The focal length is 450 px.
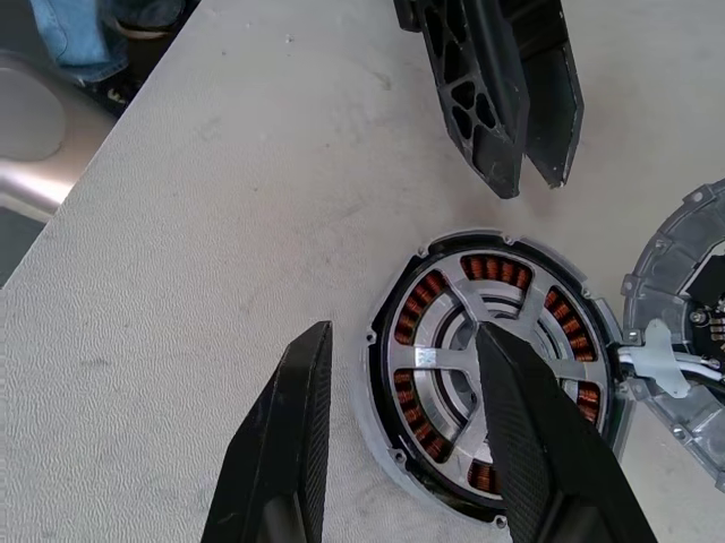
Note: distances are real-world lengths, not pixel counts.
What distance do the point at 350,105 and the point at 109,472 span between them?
159 mm

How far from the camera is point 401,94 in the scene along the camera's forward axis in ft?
0.66

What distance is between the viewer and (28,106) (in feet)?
0.93

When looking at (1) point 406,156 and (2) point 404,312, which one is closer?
(2) point 404,312

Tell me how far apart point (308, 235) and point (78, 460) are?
0.10 metres

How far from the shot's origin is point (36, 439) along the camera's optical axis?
4.92 inches

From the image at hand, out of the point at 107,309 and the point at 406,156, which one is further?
the point at 406,156

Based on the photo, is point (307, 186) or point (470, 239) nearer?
point (470, 239)

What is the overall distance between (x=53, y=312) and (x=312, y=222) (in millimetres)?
89

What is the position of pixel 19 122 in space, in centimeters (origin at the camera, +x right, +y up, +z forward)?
(-21.5, 9.4, 27.9)

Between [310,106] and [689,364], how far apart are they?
0.519 ft

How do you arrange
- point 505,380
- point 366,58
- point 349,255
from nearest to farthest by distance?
1. point 505,380
2. point 349,255
3. point 366,58

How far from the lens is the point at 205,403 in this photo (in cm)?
13.8

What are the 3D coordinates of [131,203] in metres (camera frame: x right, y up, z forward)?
(-0.079, 0.024, 0.155)

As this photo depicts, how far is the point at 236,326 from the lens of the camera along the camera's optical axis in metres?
0.15

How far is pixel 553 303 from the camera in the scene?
0.415 ft

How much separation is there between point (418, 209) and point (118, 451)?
0.432 feet

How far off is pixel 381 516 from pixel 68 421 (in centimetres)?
9.7

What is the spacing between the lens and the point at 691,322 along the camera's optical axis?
0.12 m

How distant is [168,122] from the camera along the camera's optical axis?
0.555 ft

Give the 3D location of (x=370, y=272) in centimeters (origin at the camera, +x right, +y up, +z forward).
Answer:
(0.4, 0.0, 16.6)

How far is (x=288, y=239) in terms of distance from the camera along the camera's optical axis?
163 mm

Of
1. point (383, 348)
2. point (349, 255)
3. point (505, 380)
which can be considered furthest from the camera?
point (349, 255)
